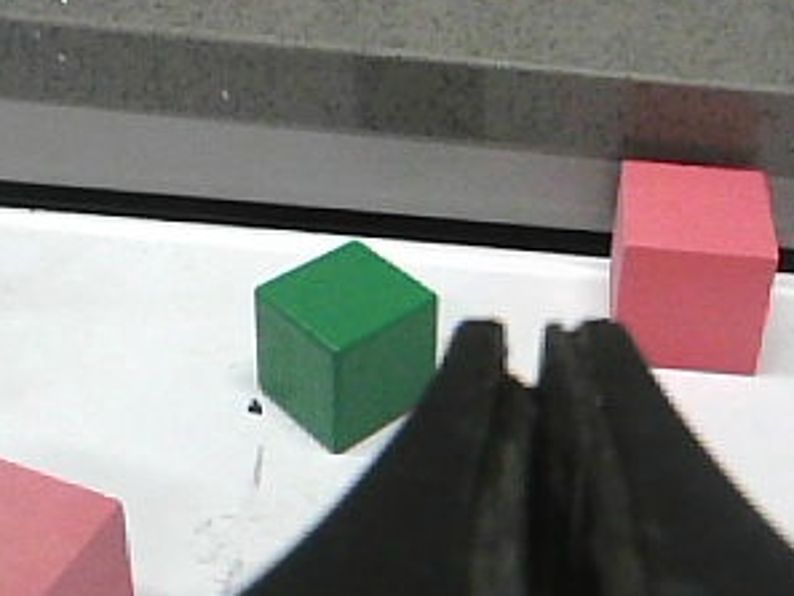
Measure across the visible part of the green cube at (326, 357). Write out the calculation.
Real size ≈ 6.5 cm
Edges: (282, 408), (401, 271)
Apparent size = √((401 - 282)² + (408 - 271)²) = 181 px
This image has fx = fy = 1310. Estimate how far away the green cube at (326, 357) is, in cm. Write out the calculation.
Distance from the camera = focal length × real size / apparent size = 1310 × 6.5 / 181 = 47.0 cm
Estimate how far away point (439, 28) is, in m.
0.56
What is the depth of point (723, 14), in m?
0.59
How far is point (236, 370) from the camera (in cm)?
50.1
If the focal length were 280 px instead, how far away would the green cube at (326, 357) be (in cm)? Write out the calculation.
Distance from the camera = focal length × real size / apparent size = 280 × 6.5 / 181 = 10.1 cm
